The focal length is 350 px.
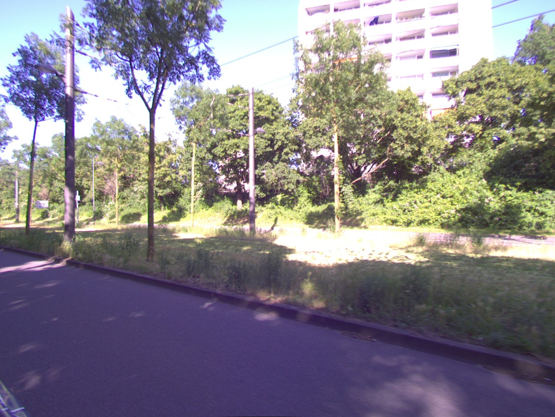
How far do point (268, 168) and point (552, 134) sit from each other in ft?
64.5

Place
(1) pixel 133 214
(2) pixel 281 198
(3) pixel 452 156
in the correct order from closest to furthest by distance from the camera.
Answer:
(3) pixel 452 156
(2) pixel 281 198
(1) pixel 133 214

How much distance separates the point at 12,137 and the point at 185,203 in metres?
20.6

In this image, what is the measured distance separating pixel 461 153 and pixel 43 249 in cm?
2790

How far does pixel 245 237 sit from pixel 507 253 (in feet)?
36.4

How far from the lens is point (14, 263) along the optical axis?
1020cm

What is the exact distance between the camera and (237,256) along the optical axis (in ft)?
29.9

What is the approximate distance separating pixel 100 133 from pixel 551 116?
3110cm

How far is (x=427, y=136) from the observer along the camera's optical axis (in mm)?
26885

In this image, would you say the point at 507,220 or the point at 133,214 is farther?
the point at 133,214

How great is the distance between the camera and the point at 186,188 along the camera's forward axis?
46856 millimetres

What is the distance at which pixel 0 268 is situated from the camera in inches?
366

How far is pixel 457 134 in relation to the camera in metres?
33.0

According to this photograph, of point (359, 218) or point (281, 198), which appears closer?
point (359, 218)

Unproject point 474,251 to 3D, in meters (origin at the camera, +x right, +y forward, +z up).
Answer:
(6.13, 11.04, -1.30)

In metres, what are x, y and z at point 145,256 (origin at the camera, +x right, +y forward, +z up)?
(-3.54, 9.14, -1.25)

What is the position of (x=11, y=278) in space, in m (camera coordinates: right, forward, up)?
(-6.20, 7.81, -1.58)

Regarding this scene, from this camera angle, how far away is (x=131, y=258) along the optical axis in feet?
29.5

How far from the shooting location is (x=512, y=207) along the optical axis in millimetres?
20613

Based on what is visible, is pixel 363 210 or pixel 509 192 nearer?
pixel 509 192

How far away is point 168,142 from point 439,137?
31.6 meters

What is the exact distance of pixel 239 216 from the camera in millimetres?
34353

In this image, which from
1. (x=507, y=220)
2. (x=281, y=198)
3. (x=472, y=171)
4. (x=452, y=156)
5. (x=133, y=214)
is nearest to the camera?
(x=507, y=220)
